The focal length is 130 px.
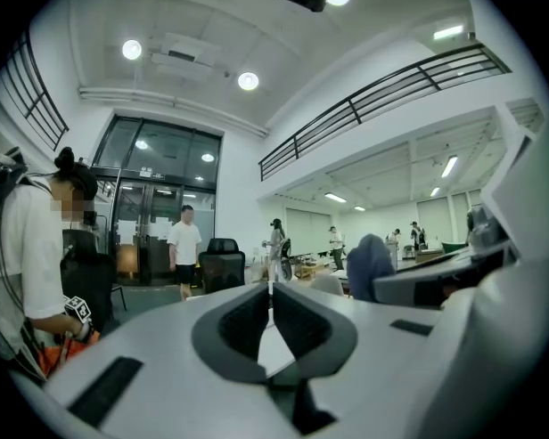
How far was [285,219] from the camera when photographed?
466.0cm

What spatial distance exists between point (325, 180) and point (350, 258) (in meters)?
3.387

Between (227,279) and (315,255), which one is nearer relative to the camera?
(227,279)

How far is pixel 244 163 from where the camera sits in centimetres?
394.3

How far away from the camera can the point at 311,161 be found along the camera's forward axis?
246.3 cm

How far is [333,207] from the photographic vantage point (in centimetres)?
651.3

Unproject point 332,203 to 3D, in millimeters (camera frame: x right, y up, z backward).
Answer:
(2627, 715, -5783)

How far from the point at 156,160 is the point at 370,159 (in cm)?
502.0

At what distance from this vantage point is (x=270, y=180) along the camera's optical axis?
352.0cm

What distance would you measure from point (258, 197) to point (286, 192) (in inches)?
38.39

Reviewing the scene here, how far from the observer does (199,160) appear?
11.086ft

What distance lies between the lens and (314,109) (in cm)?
263.6

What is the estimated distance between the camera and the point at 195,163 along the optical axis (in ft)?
10.826

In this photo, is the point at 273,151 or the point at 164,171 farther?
the point at 273,151

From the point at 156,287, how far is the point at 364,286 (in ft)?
12.473

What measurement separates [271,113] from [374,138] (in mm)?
3363

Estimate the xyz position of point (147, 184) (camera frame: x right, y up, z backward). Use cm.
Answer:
(-307.6, 83.2, -246.4)

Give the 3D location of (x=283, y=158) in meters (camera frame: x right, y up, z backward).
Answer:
(0.253, 1.628, -3.368)

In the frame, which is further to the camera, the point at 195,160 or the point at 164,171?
the point at 195,160

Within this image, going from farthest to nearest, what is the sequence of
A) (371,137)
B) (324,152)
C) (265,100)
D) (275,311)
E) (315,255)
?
1. (315,255)
2. (265,100)
3. (324,152)
4. (371,137)
5. (275,311)

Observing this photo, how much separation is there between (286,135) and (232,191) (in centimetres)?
217.9

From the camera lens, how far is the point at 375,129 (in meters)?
1.488

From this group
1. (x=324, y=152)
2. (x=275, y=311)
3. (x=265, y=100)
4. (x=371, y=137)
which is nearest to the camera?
(x=275, y=311)
